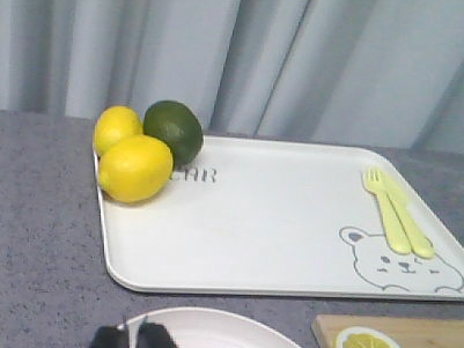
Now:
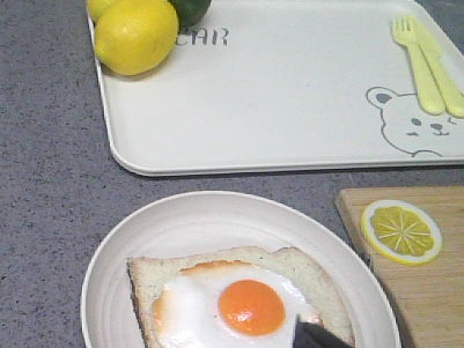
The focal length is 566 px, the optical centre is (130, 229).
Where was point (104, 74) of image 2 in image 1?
[105, 200]
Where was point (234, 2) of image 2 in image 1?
[222, 148]
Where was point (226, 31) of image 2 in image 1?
[214, 171]
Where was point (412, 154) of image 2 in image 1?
[382, 288]
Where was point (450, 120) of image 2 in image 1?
[416, 260]
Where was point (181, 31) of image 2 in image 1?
[174, 168]
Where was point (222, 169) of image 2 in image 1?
[207, 289]
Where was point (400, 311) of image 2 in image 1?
out of view
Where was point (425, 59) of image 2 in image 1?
[392, 206]
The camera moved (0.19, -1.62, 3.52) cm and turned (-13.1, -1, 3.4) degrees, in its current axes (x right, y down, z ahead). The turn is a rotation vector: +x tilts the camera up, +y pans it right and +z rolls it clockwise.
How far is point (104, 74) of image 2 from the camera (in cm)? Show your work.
In image 1: (105, 200)
Lens distortion: small
Without the rotation = (105, 200) rotated by (13.1, 1, -3.4) degrees = (108, 68)
Disparity in y = 68 − 74 = -6 px, too small to triangulate
Depth ≈ 52.6 cm
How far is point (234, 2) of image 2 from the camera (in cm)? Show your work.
In image 1: (222, 148)
Lens distortion: small
Without the rotation = (222, 148) rotated by (13.1, 1, -3.4) degrees = (229, 2)
Disparity in x = 229 − 234 = -5 px, too small to triangulate
Depth ≈ 62.5 cm
